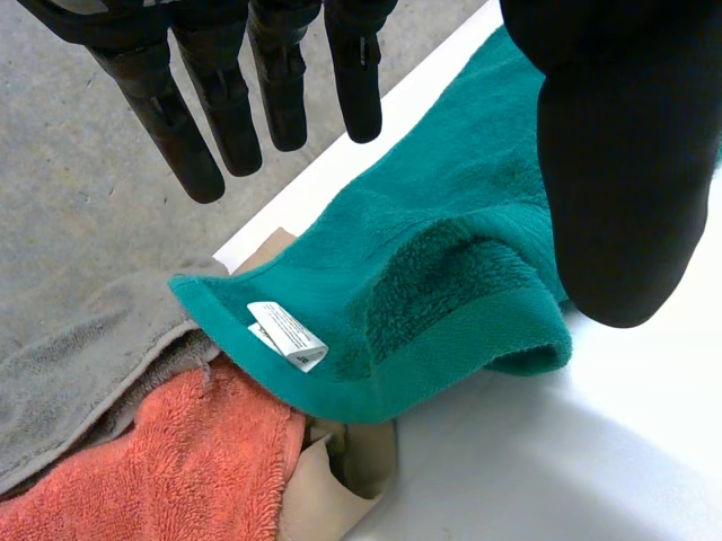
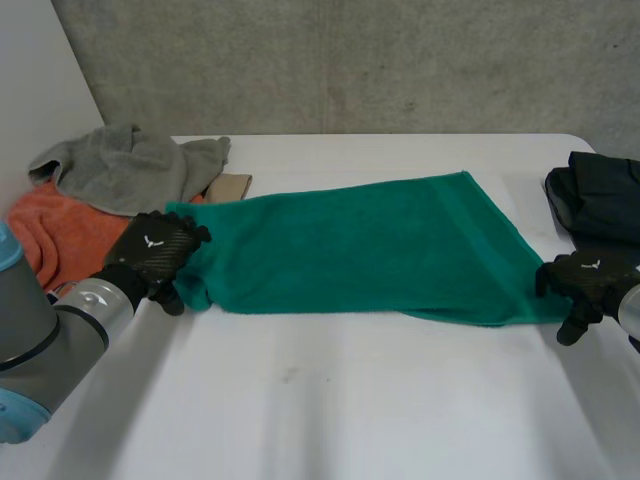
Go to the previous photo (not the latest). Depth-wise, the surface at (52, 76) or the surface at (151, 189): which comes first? The surface at (52, 76) is closest.
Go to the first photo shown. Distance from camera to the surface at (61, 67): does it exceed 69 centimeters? Nope.
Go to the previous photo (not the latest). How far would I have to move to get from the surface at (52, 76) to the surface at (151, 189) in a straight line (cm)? 14.5 centimeters or so.
